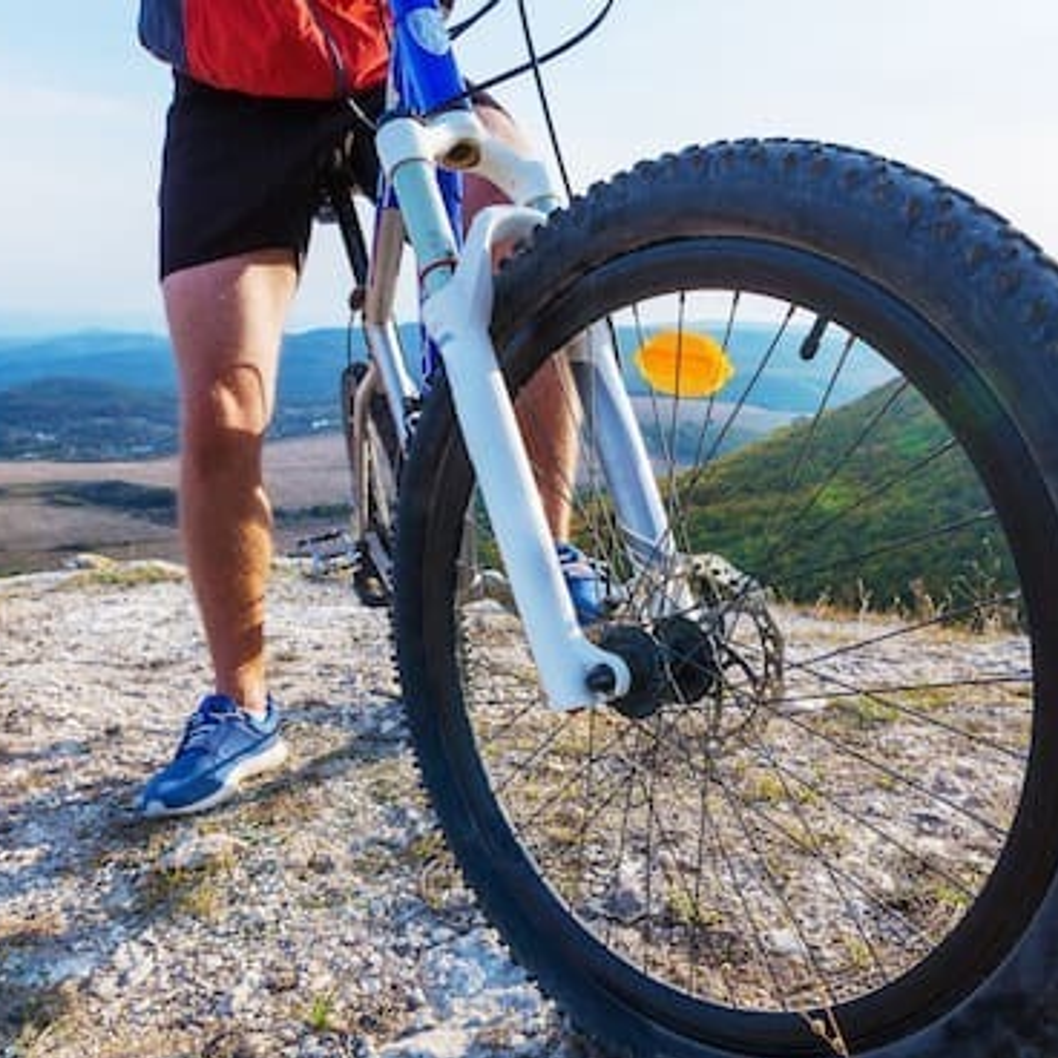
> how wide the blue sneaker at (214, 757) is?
I'd say 0.3 feet.
